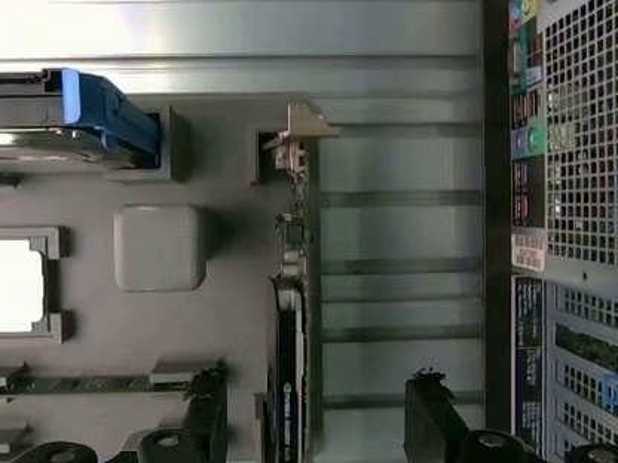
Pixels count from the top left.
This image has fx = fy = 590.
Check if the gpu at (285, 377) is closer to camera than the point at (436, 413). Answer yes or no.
no

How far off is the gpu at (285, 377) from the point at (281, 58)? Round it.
18 centimetres

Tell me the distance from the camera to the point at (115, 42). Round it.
33 centimetres

